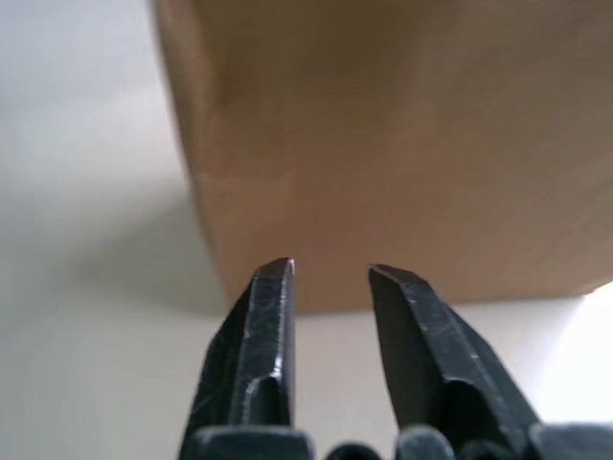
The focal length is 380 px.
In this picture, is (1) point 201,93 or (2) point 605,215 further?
(2) point 605,215

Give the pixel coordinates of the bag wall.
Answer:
[382,145]

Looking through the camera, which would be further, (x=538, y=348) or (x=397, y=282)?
(x=538, y=348)

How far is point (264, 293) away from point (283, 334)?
11 mm

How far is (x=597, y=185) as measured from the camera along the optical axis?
13.0 cm

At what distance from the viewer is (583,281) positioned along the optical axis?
0.175m

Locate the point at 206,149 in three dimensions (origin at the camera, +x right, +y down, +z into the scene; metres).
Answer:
(-0.026, -0.022, 0.103)

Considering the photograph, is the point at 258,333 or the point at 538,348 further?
the point at 538,348

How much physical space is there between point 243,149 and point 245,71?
23 mm

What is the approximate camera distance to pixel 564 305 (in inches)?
7.62

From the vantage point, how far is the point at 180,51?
87 mm

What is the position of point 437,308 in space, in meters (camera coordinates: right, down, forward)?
(0.026, 0.015, 0.072)

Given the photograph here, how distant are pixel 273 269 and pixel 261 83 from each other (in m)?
0.044

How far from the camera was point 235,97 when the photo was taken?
9.2 cm

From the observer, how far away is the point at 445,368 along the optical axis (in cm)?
6.1

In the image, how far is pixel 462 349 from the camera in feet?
0.210

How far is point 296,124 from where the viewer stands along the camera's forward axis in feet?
0.326
